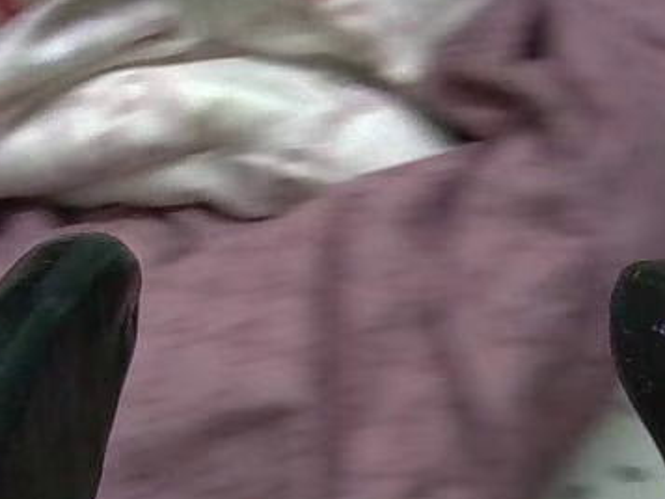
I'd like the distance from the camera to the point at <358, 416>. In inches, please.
~6.9 inches

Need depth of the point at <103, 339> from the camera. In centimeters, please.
~8.7 centimeters

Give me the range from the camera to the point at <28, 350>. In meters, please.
~0.068 meters

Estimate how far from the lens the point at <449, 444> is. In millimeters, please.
~169 millimeters

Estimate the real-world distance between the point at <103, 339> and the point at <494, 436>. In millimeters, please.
~108 millimeters

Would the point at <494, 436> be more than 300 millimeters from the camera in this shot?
No

